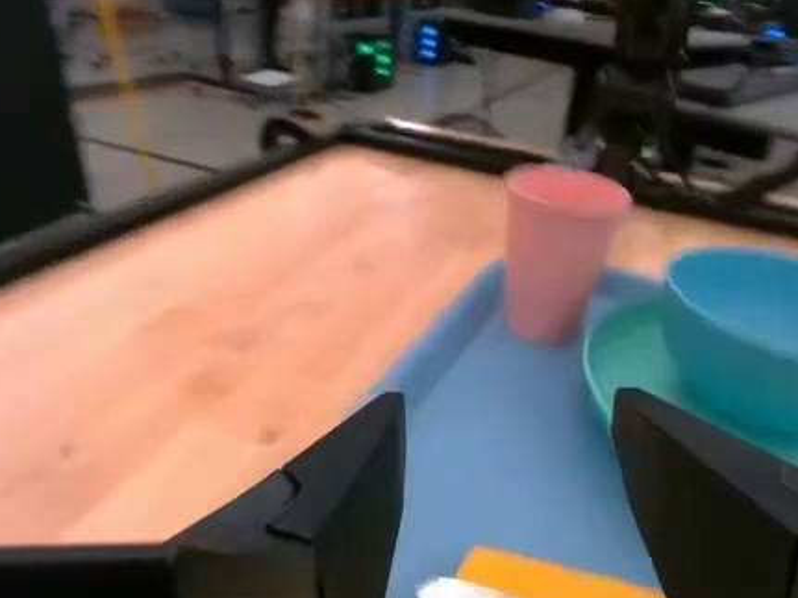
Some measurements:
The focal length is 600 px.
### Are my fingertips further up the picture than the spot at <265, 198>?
no

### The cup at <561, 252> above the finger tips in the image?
yes

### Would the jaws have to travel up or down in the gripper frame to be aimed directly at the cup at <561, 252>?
down

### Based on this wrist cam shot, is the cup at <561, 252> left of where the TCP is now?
no

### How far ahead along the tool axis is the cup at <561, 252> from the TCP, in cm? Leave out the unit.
28.6

